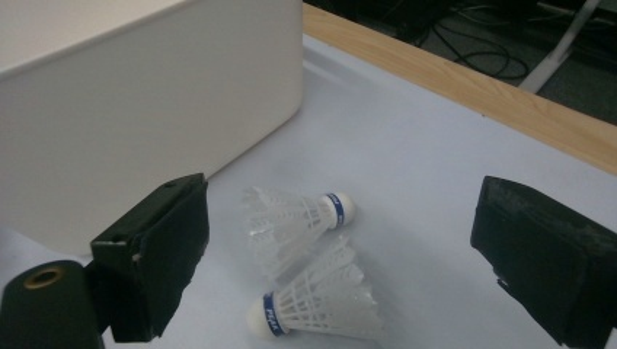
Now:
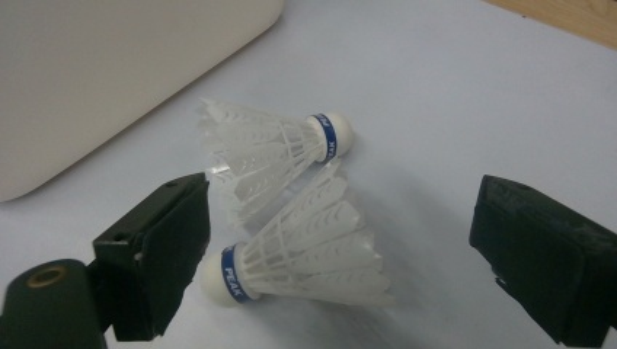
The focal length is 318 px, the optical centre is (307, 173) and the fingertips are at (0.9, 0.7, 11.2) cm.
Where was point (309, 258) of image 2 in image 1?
[327, 303]
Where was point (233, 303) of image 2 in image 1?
[272, 337]
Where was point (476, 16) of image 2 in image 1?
[448, 114]
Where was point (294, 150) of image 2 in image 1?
[313, 220]
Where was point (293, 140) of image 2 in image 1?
[313, 214]
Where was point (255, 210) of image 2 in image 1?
[286, 266]
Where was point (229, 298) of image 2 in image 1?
[269, 333]
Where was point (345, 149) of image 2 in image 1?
[350, 219]
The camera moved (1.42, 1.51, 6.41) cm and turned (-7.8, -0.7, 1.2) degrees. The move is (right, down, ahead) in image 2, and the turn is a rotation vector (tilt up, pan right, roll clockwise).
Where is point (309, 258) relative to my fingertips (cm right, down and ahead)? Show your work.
In image 1: (327, 303)
Lens distortion: small
Corrected for the turn = (327, 303) rotated by (7.8, 0.7, -1.2) degrees = (332, 254)
Disparity in x = 332 - 309 = 23 px
Pixels from centre = 332 - 307 = 25 px
Depth = (focal length * move right - pixels from centre * move ahead) / disparity = (318 * 1.42 - 25 * 6.41) / 23 = (451.56 - 160.25) / 23 = 291.31 / 23 = 12.7 cm
Right of the camera = (x - centre x) * depth / focal length = (309 - 307) * 12.7 / 318 = 0.1 cm
Down from the camera = (y - centre y) * depth / focal length = (258 - 173) * 12.7 / 318 = 3.4 cm
From the fingertips = (right, down, depth) - fingertips = (0.1, 3.4, 12.7) - (0.9, 0.7, 11.2) = (-0.8, 2.7, 1.5) cm
Between the fingers? no
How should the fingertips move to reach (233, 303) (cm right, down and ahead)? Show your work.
In image 1: (272, 337)
Lens distortion: small
Corrected for the turn = (272, 337) rotated by (7.8, 0.7, -1.2) degrees = (281, 286)
Disparity in x = 281 - 233 = 48 px
Pixels from centre = 281 - 307 = -26 px
Depth = (focal length * move right - pixels from centre * move ahead) / disparity = (318 * 1.42 - (-26) * 6.41) / 48 = (451.56 - (-166.66)) / 48 = 618.22 / 48 = 12.9 cm
Right of the camera = (x - centre x) * depth / focal length = (233 - 307) * 12.9 / 318 = -3.0 cm
Down from the camera = (y - centre y) * depth / focal length = (303 - 173) * 12.9 / 318 = 5.3 cm
From the fingertips = (right, down, depth) - fingertips = (-3.0, 5.3, 12.9) - (0.9, 0.7, 11.2) = (-3.9, 4.6, 1.7) cm
Between the fingers? no
